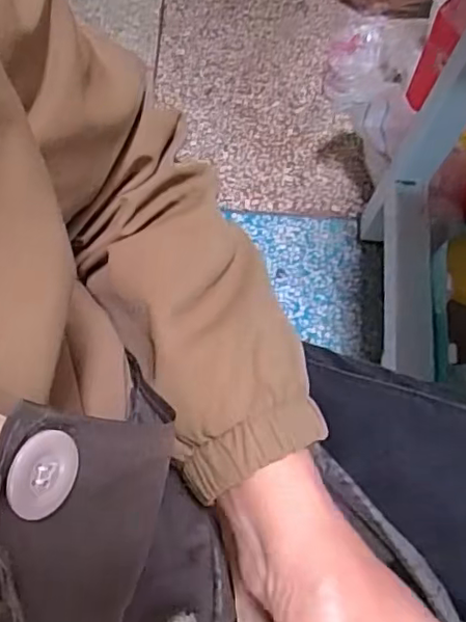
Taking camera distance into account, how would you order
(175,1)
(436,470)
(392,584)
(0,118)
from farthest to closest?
1. (175,1)
2. (436,470)
3. (392,584)
4. (0,118)

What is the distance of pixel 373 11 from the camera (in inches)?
52.58

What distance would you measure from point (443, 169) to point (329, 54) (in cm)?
41.2

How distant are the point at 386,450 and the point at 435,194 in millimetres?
769

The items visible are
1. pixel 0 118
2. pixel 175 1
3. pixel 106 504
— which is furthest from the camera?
pixel 175 1

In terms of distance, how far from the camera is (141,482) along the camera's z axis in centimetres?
21.5

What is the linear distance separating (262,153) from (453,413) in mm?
922

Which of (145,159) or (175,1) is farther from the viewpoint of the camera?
(175,1)

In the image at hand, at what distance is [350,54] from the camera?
1265 millimetres

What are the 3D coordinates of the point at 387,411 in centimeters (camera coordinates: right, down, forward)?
(8.3, 5.7, 36.8)

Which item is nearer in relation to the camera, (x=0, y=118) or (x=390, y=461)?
(x=0, y=118)

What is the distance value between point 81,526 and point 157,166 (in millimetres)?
177

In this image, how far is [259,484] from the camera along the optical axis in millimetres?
279

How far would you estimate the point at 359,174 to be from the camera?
116.9cm

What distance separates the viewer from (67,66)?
22.2 cm

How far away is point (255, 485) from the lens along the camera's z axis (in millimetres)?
279

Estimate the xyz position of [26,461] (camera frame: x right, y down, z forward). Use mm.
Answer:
(-55, 40, 158)

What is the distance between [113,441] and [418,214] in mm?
855

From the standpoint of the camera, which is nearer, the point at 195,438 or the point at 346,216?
the point at 195,438

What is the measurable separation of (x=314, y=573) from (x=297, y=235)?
0.915 meters

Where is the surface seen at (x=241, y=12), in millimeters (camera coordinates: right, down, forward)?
(9, -635, 1349)

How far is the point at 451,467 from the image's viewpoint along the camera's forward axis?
0.349 metres

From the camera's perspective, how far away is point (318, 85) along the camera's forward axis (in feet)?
4.148
